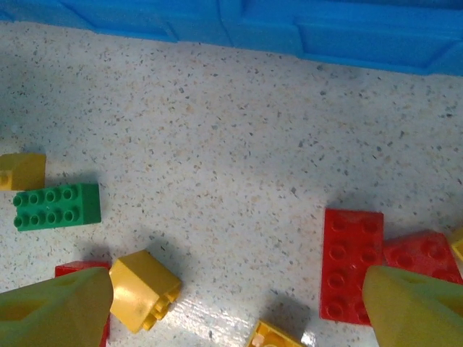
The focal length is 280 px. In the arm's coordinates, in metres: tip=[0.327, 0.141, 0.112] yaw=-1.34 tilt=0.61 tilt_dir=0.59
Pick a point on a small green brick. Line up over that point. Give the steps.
Small green brick: at (71, 205)
Spot straight below the gripper: (272, 243)
Offset right in the image ≈ -0.149 m
Offset up in the image ≈ 0.027 m
Image right, in the arm's axes = (cos(yaw), sin(yaw)) = (cos(-1.34), sin(-1.34)) = (0.229, -0.973)
Image up, in the arm's axes = (-sin(yaw), cos(yaw)) = (0.973, 0.229)
Move = offset right × image right + offset up × image up = -0.149 × (0.229, -0.973) + 0.027 × (0.973, 0.229) = (-0.008, 0.151) m
Goal = tip + move = (0.327, 0.141) + (-0.008, 0.151) = (0.319, 0.292) m
Length of the move = √((-0.008)² + 0.151²) = 0.151 m
Lined up already (within 0.02 m)? 0.151 ≥ 0.02, so no
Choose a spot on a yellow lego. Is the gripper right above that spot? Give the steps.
Yellow lego: at (145, 287)
Spot straight below the gripper: (272, 243)
Offset right in the image ≈ -0.077 m
Offset up in the image ≈ -0.025 m
Image right, in the arm's axes = (cos(yaw), sin(yaw)) = (cos(-1.34), sin(-1.34)) = (0.229, -0.973)
Image up, in the arm's axes = (-sin(yaw), cos(yaw)) = (0.973, 0.229)
Move = offset right × image right + offset up × image up = -0.077 × (0.229, -0.973) + (-0.025) × (0.973, 0.229) = (-0.042, 0.069) m
Goal = tip + move = (0.327, 0.141) + (-0.042, 0.069) = (0.285, 0.210) m
Length of the move = √((-0.042)² + 0.069²) = 0.081 m
Lined up (within 0.02 m)? 0.081 ≥ 0.02, so no
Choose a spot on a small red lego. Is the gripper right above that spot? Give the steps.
Small red lego: at (352, 236)
Spot straight below the gripper: (272, 243)
Offset right in the image ≈ 0.048 m
Offset up in the image ≈ 0.006 m
Image right, in the arm's axes = (cos(yaw), sin(yaw)) = (cos(-1.34), sin(-1.34)) = (0.229, -0.973)
Image up, in the arm's axes = (-sin(yaw), cos(yaw)) = (0.973, 0.229)
Move = offset right × image right + offset up × image up = 0.048 × (0.229, -0.973) + 0.006 × (0.973, 0.229) = (0.017, -0.045) m
Goal = tip + move = (0.327, 0.141) + (0.017, -0.045) = (0.344, 0.096) m
Length of the move = √(0.017² + (-0.045)²) = 0.048 m
Lined up (within 0.02 m)? 0.048 ≥ 0.02, so no
